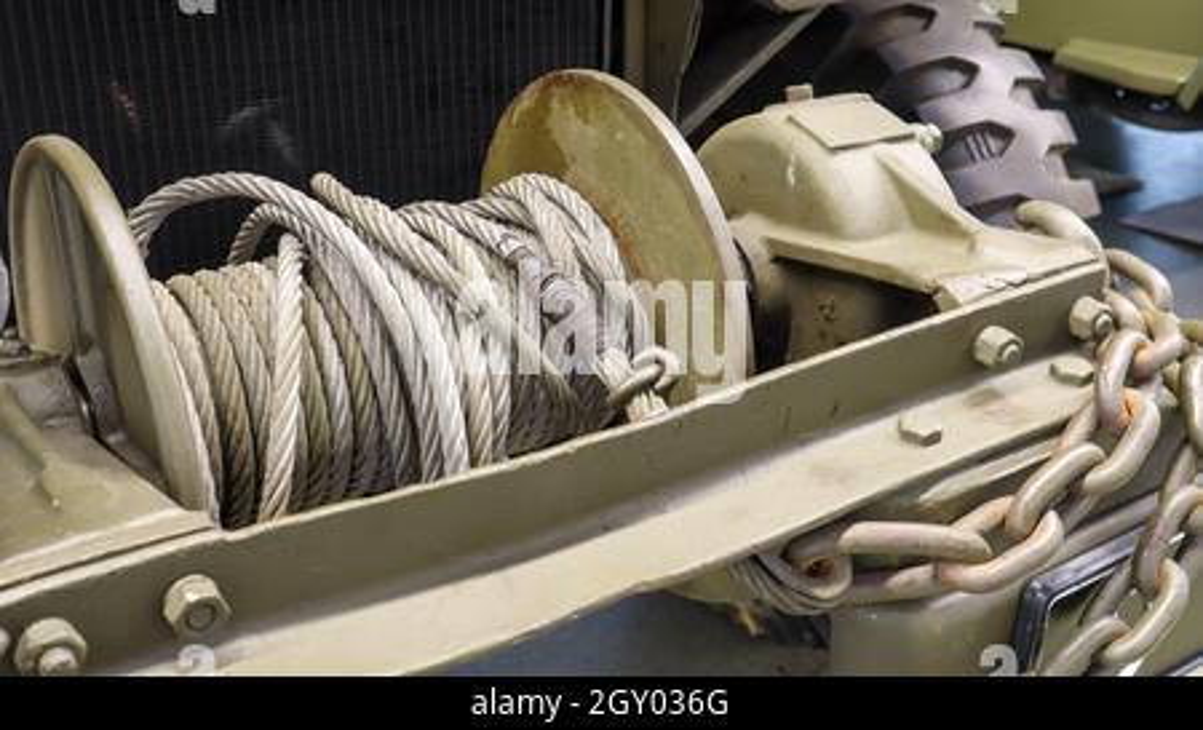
The z-distance from the camera to the cable drum @ <396, 335> is 1.26 m.
